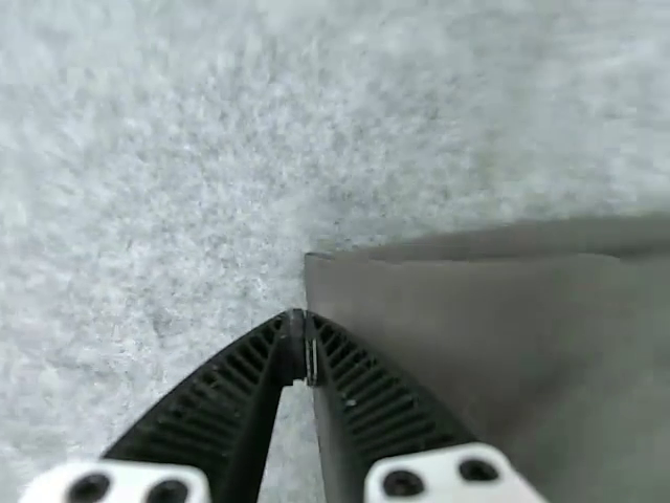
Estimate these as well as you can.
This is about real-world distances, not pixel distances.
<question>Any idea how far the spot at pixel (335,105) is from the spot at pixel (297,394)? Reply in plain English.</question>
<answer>The 3D distance between the spot at pixel (335,105) and the spot at pixel (297,394) comes to 3.9 inches.</answer>
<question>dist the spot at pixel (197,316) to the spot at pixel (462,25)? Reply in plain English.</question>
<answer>The distance from the spot at pixel (197,316) to the spot at pixel (462,25) is 5.1 inches.</answer>
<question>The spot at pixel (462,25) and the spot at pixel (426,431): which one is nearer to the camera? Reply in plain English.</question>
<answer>Out of the spot at pixel (462,25) and the spot at pixel (426,431), closest to the camera is the spot at pixel (426,431).</answer>
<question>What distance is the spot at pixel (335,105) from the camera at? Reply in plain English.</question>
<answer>Looking through the camera, the spot at pixel (335,105) is about 6.2 inches away.</answer>
